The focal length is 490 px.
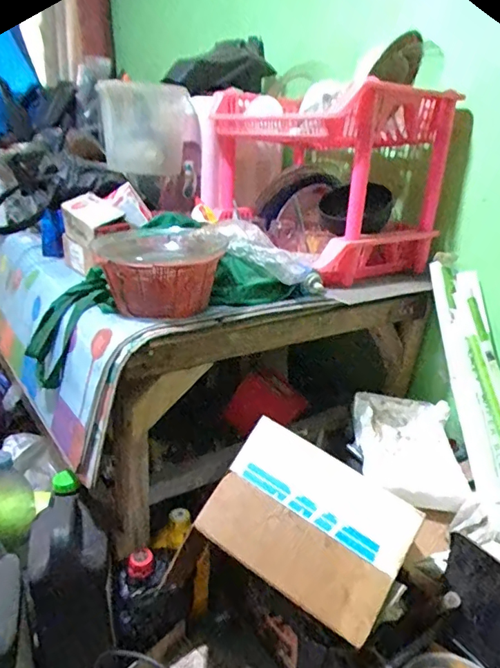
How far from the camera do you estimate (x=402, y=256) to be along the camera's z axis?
1039mm

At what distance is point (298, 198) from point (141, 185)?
423 millimetres

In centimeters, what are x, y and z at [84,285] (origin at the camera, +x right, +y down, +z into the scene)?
(-28.8, -8.3, 84.8)

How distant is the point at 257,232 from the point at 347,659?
0.67 meters

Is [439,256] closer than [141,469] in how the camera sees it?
No

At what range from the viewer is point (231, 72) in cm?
114.0

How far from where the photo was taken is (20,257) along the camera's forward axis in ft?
3.70

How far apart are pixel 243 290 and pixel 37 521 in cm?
50.4

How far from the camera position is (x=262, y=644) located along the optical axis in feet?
2.79

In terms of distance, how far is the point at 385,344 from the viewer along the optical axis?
1.05 meters

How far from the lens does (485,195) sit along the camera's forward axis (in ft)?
3.08

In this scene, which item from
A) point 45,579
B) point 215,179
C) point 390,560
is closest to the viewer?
point 390,560

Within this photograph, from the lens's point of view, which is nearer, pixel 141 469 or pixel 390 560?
pixel 390 560

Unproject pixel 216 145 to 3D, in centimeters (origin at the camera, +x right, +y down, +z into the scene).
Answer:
(-7.8, -43.9, 113.8)

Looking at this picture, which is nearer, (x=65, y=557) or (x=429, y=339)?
(x=65, y=557)

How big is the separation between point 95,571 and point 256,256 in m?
0.57

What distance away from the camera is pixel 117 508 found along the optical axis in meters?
0.80

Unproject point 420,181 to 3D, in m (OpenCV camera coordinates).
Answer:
(0.382, -0.341, 1.093)

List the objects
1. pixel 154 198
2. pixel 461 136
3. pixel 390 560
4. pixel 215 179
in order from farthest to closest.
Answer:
pixel 154 198
pixel 215 179
pixel 461 136
pixel 390 560

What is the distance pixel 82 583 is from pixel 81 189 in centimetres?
77.8

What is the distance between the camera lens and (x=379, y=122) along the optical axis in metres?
0.86

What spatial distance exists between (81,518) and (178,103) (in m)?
0.87

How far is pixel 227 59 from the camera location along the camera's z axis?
1.10 m
